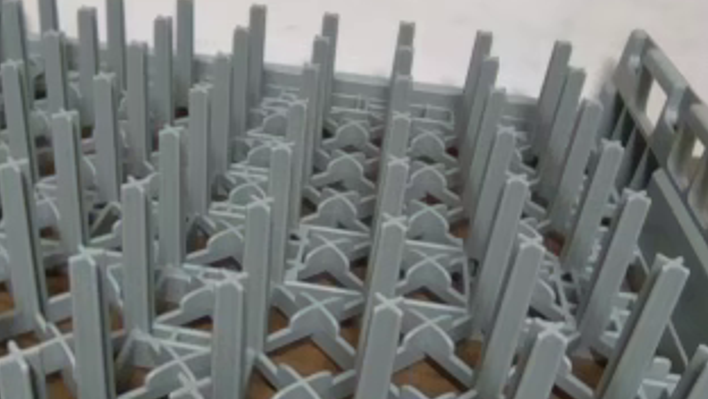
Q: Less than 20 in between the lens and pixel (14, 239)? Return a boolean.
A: True
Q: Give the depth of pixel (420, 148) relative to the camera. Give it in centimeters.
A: 54.6 cm.
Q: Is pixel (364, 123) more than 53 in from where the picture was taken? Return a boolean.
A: False
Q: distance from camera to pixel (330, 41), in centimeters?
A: 54.1 cm.
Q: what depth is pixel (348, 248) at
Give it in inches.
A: 16.1 in.
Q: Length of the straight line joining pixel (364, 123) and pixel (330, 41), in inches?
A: 2.5 in.
